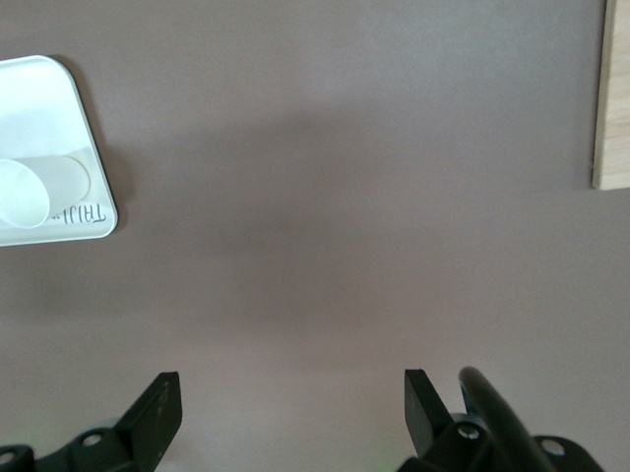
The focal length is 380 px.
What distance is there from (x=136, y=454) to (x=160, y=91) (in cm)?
40.9

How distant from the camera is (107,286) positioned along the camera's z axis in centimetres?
53.9

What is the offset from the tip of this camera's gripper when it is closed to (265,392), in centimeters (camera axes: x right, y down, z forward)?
(-6.8, 17.7, 41.5)

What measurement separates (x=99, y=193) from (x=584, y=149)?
56.7cm

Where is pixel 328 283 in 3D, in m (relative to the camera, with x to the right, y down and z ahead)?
(0.014, 0.060, 0.496)

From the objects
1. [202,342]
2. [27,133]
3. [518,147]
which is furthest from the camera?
[202,342]

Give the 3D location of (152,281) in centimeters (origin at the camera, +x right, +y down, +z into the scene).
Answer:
(-22.9, 6.1, 52.6)

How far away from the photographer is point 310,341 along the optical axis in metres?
0.53

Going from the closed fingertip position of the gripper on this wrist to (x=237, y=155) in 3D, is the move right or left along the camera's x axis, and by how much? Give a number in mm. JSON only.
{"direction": "left", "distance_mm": 82}

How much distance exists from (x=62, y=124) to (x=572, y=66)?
565 mm

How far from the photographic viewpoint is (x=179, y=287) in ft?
1.72

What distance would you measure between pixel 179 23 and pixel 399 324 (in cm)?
44.0

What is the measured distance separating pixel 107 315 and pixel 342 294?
34.9 cm

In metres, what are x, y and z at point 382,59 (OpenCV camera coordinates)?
(0.067, -0.184, 0.390)

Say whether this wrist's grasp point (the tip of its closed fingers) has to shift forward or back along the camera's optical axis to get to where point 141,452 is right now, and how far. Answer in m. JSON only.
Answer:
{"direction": "back", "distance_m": 0.048}

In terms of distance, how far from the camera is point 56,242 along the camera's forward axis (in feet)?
1.71

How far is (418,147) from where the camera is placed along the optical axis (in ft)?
1.38

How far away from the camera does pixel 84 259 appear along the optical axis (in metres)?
0.53

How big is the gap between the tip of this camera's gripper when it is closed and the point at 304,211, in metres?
0.31

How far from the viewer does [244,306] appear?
524 millimetres

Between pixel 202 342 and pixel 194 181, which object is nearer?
pixel 194 181

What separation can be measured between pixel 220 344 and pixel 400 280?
0.27m

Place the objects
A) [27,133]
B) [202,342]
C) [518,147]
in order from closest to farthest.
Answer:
[518,147] < [27,133] < [202,342]

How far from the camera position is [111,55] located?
16.53 inches

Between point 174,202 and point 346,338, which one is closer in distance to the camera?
point 174,202

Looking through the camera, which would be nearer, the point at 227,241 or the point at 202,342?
the point at 227,241

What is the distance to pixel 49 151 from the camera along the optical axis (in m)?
0.47
